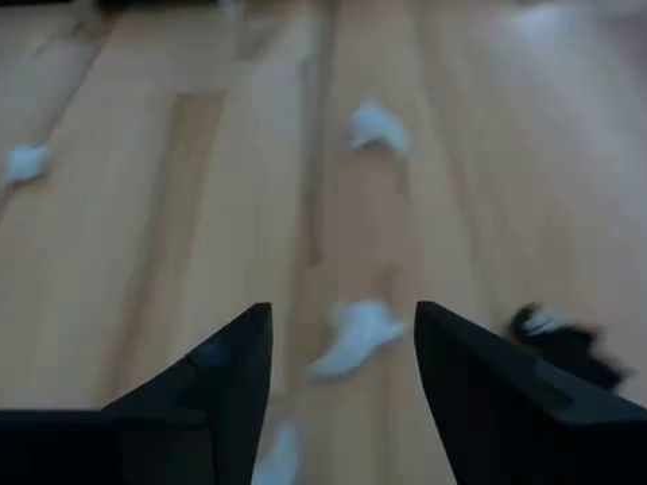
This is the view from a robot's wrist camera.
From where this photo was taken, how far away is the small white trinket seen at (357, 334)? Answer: 15.8cm
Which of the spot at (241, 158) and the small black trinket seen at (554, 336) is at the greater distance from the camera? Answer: the spot at (241, 158)
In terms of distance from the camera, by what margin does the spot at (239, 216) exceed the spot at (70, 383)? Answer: 4.7cm
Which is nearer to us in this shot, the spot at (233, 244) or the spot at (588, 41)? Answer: the spot at (233, 244)
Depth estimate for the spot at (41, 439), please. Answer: 3.5cm
